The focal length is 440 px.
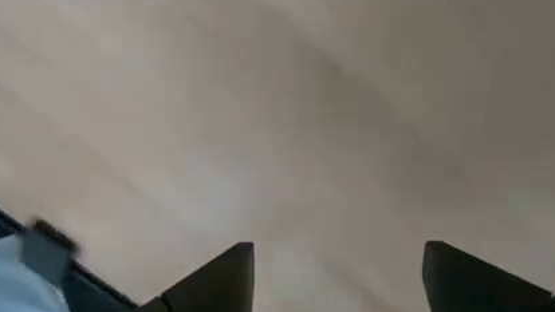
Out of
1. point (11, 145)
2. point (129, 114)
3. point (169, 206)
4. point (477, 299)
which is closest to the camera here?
point (477, 299)

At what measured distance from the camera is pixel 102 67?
0.15 meters

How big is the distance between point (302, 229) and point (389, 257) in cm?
3.2

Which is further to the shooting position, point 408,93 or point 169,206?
point 169,206

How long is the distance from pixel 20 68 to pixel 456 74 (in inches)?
6.27

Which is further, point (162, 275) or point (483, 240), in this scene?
point (162, 275)

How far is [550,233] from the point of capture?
110 mm

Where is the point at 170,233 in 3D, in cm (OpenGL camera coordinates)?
(-4.8, -3.5, -19.7)

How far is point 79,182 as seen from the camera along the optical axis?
0.21 meters

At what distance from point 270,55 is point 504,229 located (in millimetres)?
80

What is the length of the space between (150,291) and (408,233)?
164mm

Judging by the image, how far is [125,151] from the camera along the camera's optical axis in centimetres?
17.5

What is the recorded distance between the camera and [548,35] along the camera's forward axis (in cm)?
8.6

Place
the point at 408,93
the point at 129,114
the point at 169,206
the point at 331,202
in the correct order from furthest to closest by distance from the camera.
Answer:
1. the point at 169,206
2. the point at 129,114
3. the point at 331,202
4. the point at 408,93

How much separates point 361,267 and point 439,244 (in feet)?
0.18

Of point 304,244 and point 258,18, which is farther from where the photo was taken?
point 304,244

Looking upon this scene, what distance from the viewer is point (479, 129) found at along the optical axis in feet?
0.34

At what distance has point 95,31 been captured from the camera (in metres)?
0.14

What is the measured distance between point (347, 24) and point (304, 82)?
20 millimetres

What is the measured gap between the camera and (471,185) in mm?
113

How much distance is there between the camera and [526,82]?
3.66 inches

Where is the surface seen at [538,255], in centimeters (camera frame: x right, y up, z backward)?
(7.2, -2.7, -11.5)

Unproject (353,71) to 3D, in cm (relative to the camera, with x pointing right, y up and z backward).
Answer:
(1.9, 2.1, -11.0)
